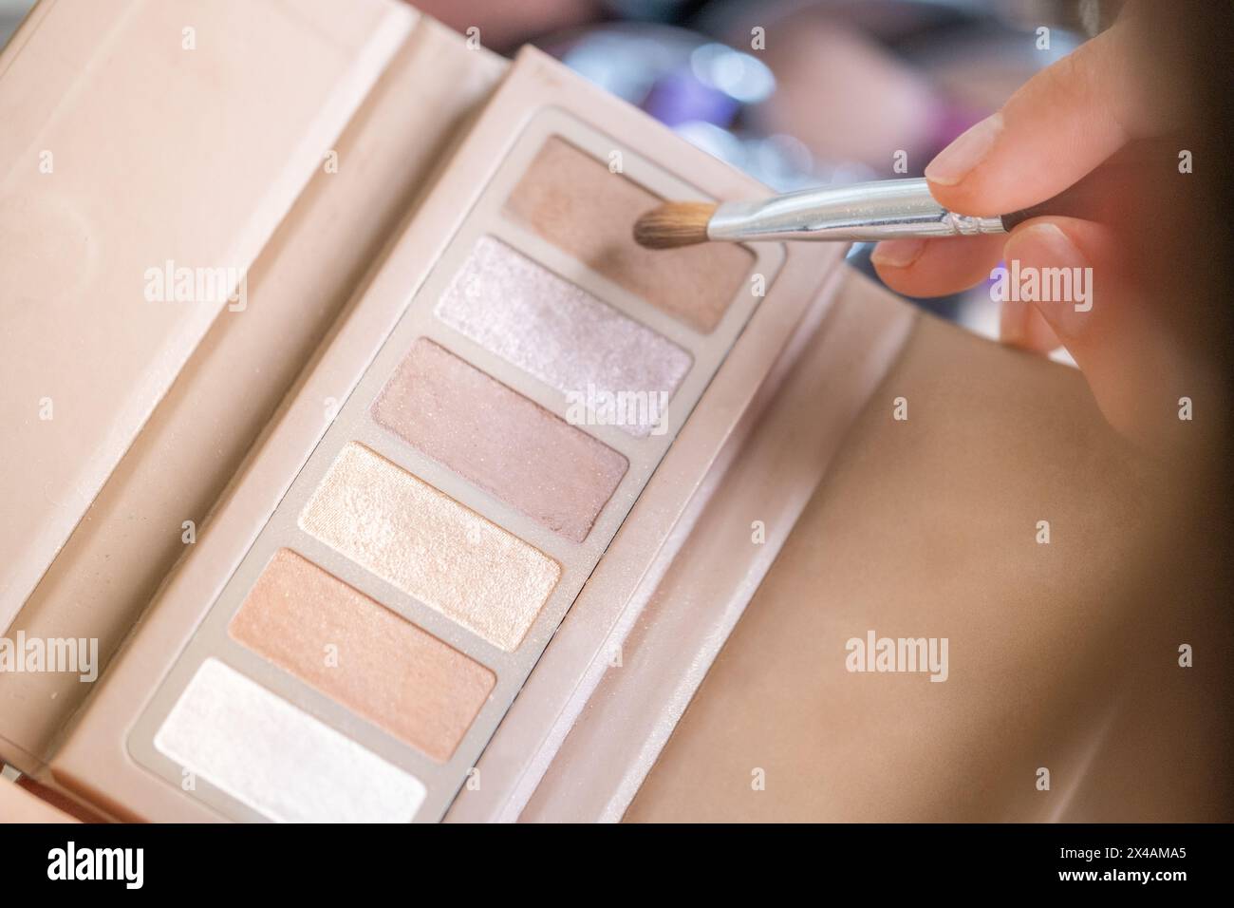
camera depth of the beige eyeshadow near column 362, row 655 = 224 mm
the makeup brush distance to camera = 219 mm
camera depth of point column 234, row 279 = 232 mm
camera depth of the eyeshadow pan near column 280, row 755 = 220 mm
point column 588, row 396 distance from lens = 236 mm
viewer distance to point column 1009, row 443 = 233 mm
